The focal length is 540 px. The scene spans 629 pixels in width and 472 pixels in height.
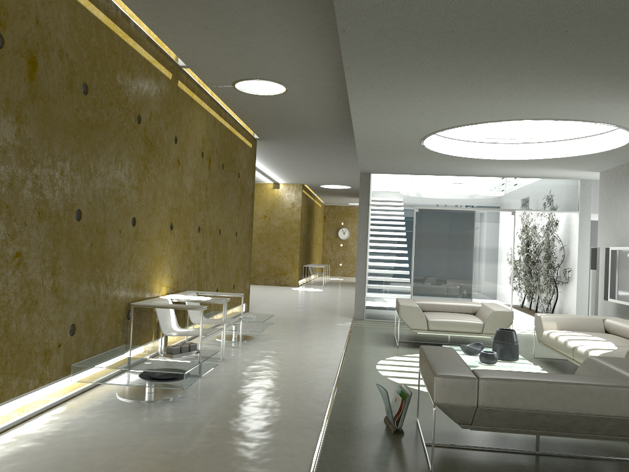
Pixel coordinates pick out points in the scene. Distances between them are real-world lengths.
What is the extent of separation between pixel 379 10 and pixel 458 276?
23.7 feet

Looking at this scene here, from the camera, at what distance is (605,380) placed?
3.14 metres

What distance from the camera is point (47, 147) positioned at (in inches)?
151

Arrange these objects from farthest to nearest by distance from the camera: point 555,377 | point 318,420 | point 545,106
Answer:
point 545,106, point 318,420, point 555,377

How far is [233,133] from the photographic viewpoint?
8.79 metres

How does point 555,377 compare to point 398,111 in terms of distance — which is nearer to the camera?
point 555,377

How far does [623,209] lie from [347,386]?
541 centimetres

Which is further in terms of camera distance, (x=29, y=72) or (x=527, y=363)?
(x=527, y=363)

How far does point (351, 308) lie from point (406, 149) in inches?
200

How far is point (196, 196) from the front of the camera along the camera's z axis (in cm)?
712

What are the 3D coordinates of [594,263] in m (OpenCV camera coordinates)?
(4.25, 0.42, 8.28)

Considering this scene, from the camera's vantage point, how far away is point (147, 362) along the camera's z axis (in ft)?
14.3

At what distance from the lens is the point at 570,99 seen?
192 inches

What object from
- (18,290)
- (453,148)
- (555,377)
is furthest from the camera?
(453,148)

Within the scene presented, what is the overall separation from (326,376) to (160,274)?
7.02 ft

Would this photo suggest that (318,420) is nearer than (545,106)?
Yes

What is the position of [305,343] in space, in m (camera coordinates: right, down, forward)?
(-0.12, 1.43, 7.26)

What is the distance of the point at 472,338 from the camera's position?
8.32 meters

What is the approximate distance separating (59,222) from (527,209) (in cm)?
804

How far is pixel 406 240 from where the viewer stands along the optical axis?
9.97 metres

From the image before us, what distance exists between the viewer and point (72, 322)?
4.26 m

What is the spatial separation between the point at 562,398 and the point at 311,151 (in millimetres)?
8970

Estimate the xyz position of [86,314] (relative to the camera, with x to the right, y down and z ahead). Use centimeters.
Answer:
(-187, 64, 446)
